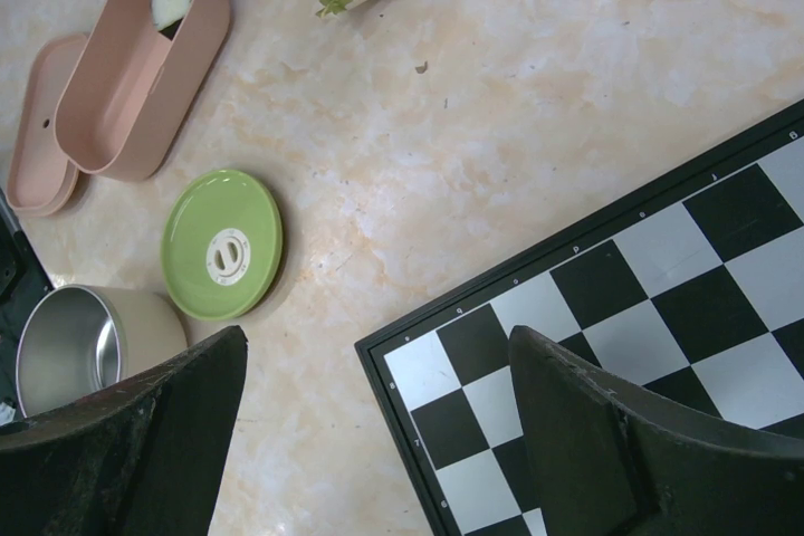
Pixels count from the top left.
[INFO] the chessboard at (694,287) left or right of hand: Right
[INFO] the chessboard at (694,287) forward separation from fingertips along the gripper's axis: 6.1 cm
